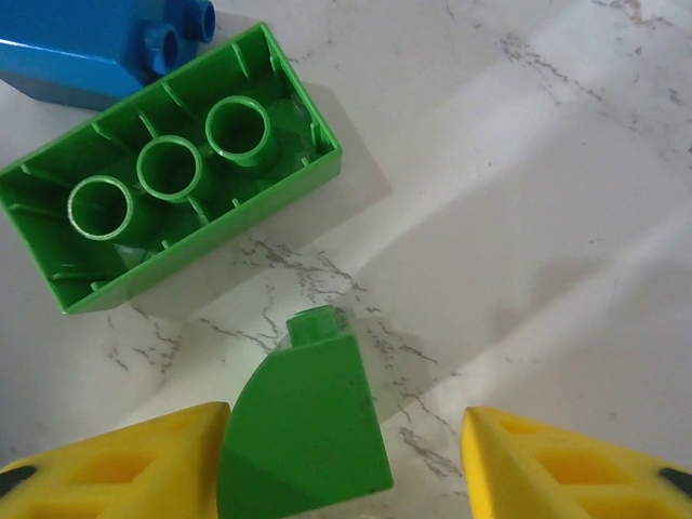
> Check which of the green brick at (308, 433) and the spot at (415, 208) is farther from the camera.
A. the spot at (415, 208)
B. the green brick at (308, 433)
A
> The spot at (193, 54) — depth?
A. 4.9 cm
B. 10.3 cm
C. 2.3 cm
B
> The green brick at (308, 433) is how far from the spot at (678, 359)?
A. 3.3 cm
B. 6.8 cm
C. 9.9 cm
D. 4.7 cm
C
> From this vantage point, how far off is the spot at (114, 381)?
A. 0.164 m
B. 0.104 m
B
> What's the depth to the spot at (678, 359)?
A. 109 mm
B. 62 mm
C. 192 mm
A
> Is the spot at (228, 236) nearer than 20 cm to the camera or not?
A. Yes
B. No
A
